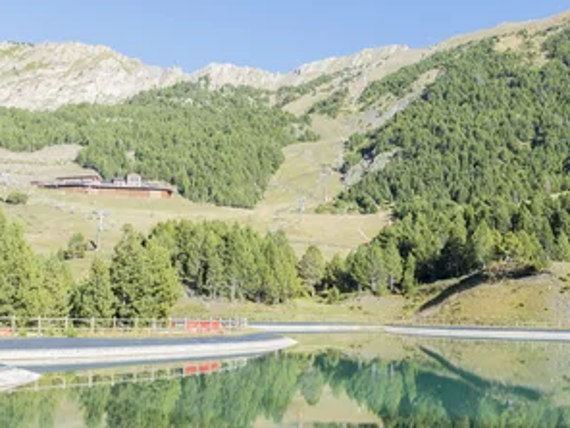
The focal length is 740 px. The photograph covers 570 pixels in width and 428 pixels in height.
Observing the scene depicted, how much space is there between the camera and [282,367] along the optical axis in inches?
2045

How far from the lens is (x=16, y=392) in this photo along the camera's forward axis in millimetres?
32837

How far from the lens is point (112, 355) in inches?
1950

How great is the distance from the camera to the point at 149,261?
74673 mm

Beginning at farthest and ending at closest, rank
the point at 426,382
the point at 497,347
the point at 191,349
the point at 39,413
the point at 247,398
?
the point at 497,347, the point at 191,349, the point at 426,382, the point at 247,398, the point at 39,413

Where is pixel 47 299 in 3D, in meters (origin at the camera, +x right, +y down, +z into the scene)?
(-21.34, 7.73, 66.52)

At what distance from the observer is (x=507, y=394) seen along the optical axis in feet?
124

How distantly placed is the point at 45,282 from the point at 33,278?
313 inches

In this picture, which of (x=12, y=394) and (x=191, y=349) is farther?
(x=191, y=349)

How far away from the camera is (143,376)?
138 ft

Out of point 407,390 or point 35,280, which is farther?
point 35,280

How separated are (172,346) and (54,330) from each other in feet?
30.3

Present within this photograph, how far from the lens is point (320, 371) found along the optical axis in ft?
165

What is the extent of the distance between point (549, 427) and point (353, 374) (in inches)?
829

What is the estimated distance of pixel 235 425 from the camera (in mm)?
28980

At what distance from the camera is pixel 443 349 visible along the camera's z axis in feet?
222

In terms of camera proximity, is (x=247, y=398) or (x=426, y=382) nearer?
(x=247, y=398)

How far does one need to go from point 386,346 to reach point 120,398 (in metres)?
43.3

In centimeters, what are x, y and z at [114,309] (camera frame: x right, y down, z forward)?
(-1657, 931, 7203)

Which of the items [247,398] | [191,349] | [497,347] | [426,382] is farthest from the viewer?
[497,347]

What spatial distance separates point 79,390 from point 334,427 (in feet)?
42.4

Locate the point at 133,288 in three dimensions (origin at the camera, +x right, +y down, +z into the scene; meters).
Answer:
(-14.58, 7.20, 71.50)

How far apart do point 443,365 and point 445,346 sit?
747 inches
